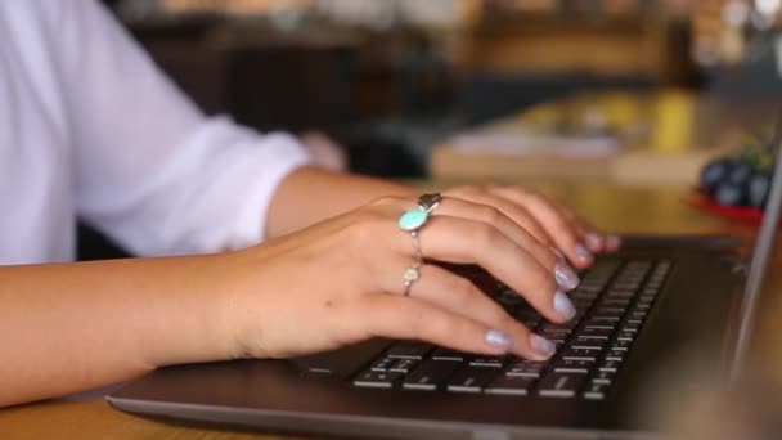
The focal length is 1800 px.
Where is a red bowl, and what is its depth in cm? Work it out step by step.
Location: (720, 210)
Edge pixels: (684, 197), (762, 219)
Apparent size = sqrt((762 - 684)^2 + (219 - 197)^2) = 81 px
Actual size ≈ 5.7 cm
Depth = focal length * actual size / apparent size = 1800 * 5.7 / 81 = 126.7 cm
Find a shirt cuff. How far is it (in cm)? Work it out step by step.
Location: (266, 187)
Edge pixels: (237, 248), (291, 137)
Apparent size = sqrt((291 - 237)^2 + (248 - 137)^2) = 123 px
Actual size ≈ 8.1 cm
Depth = focal length * actual size / apparent size = 1800 * 8.1 / 123 = 118.5 cm
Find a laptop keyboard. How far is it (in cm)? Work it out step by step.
Location: (575, 342)
Edge pixels: (354, 384), (652, 304)
Apparent size = sqrt((652 - 354)^2 + (384 - 304)^2) = 309 px
Actual size ≈ 13.3 cm
Depth = focal length * actual size / apparent size = 1800 * 13.3 / 309 = 77.5 cm
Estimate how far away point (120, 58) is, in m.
1.228
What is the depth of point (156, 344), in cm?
80.3
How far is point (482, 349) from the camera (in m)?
0.762
